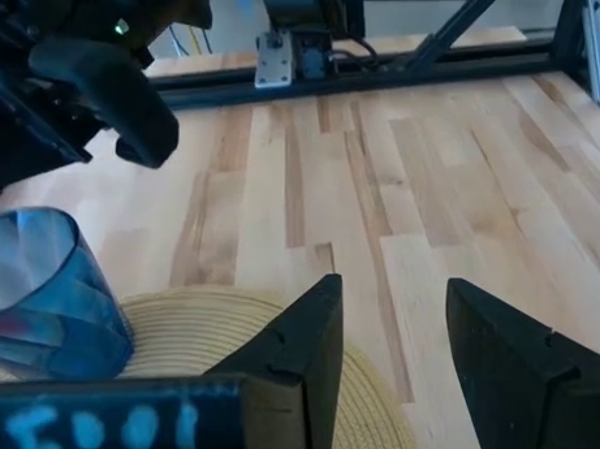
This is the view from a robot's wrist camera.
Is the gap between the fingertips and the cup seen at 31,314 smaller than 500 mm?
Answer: yes
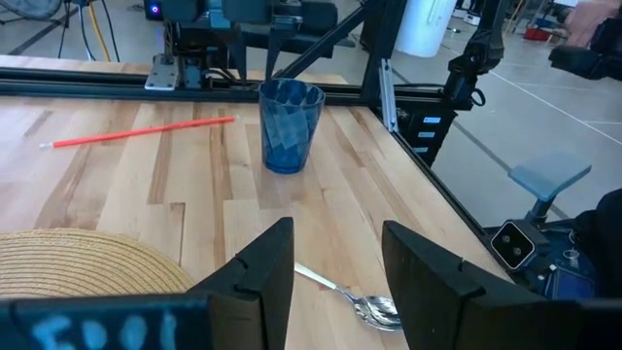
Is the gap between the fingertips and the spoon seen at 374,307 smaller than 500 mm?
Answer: yes
